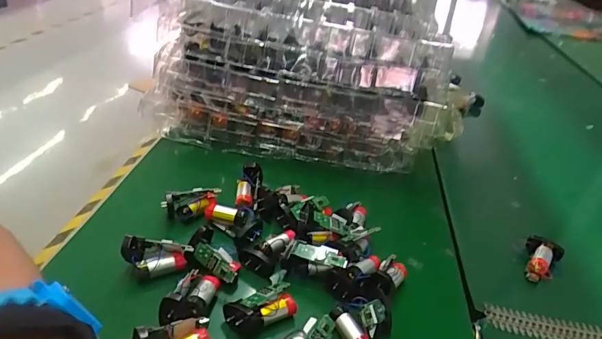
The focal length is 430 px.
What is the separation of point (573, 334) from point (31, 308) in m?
0.390

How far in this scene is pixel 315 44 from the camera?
0.416m

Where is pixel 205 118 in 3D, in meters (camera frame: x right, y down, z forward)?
(-0.111, -0.059, 0.497)

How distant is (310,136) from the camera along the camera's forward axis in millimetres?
487

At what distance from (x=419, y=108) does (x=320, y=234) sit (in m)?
0.175

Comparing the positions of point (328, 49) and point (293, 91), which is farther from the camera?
point (293, 91)

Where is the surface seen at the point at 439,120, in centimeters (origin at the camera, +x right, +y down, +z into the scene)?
(14.8, -5.2, 45.7)

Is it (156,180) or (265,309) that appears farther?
(156,180)

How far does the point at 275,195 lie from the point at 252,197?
2.5cm

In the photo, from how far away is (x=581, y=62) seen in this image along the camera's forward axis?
1.074m

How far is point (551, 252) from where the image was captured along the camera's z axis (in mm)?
414

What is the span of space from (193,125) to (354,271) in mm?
273

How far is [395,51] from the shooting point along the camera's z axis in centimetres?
43.4

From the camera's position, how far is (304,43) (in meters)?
0.419

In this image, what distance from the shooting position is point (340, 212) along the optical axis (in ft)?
1.299

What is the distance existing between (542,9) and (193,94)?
163.4 centimetres

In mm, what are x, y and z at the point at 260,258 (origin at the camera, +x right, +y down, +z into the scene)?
(-34, 73, 352)

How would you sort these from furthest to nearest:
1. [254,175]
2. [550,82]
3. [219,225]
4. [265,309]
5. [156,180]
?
[550,82] → [156,180] → [254,175] → [219,225] → [265,309]

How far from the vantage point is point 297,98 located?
46.6cm

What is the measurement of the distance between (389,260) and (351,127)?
176 millimetres

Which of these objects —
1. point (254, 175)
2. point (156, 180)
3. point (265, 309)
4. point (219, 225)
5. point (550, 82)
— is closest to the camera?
point (265, 309)

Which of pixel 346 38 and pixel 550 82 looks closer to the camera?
pixel 346 38

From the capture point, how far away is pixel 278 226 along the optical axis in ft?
1.330
